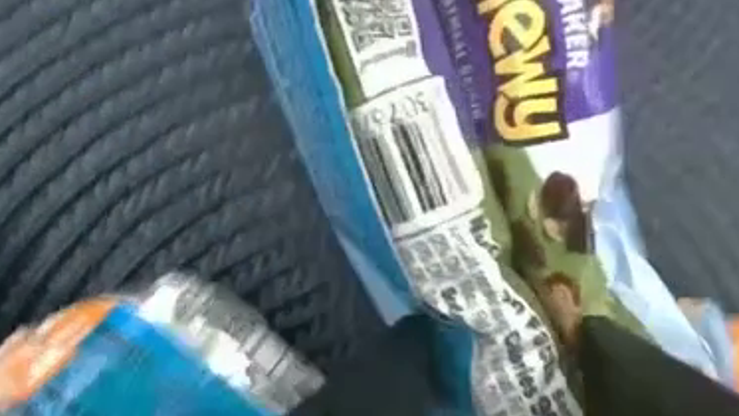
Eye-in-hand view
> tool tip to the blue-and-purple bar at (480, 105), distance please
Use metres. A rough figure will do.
Approximately 0.04 m
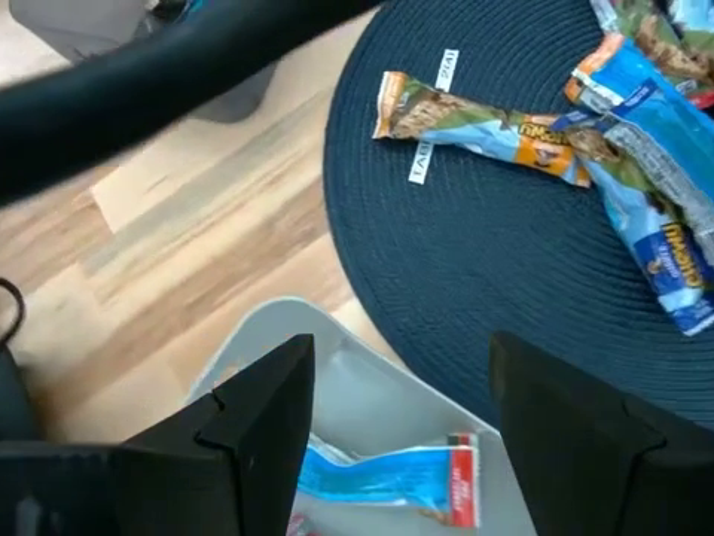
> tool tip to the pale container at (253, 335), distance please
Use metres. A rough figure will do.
Approximately 0.12 m
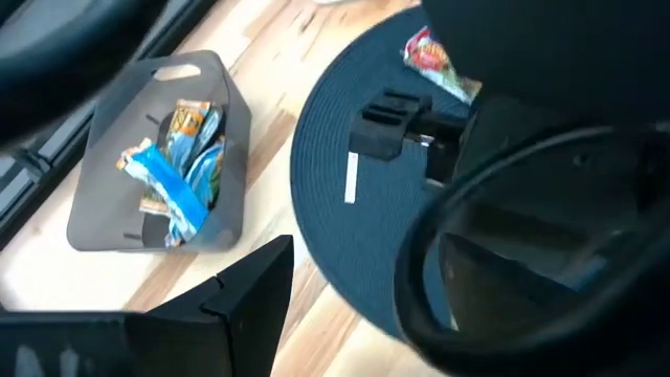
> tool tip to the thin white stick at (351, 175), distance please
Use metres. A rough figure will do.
Approximately 0.24 m
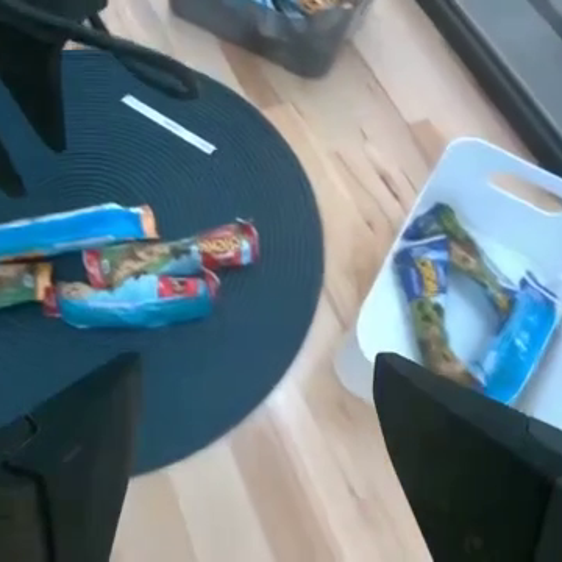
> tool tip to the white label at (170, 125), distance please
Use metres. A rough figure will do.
Approximately 0.38 m
